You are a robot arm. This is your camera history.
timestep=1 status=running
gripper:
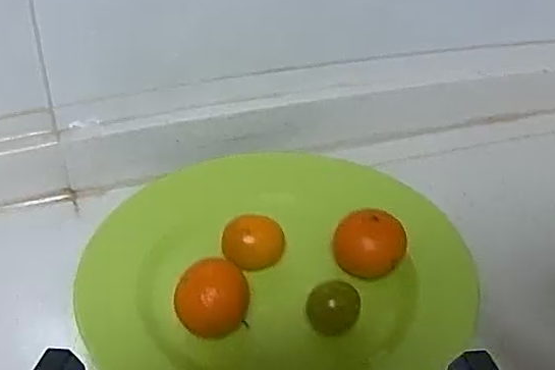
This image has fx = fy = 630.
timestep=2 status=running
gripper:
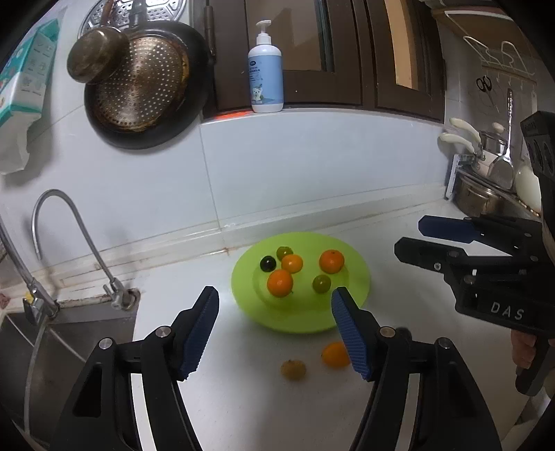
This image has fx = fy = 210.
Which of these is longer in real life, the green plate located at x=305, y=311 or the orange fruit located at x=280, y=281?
green plate
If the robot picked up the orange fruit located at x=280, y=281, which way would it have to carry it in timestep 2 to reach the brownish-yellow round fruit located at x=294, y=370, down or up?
down
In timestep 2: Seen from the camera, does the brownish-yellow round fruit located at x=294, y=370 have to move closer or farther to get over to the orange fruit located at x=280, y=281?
farther
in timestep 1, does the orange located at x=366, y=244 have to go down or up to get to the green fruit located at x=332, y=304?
down
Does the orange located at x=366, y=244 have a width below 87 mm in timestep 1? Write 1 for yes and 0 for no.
1
